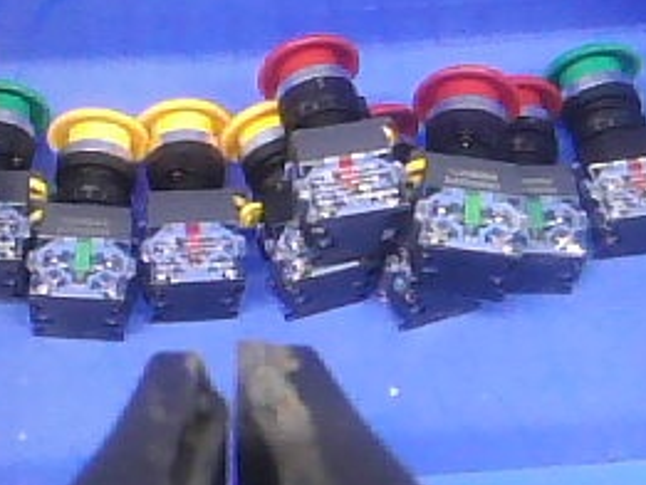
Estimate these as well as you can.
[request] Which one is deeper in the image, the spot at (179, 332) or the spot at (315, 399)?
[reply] spot at (179, 332)
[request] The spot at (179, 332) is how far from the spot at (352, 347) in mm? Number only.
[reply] 61
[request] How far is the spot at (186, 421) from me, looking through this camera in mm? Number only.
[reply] 109
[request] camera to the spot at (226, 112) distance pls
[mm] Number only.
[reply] 450
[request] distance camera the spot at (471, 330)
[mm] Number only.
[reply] 440
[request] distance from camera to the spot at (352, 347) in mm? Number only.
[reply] 434
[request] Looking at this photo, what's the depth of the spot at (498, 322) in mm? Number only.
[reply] 443
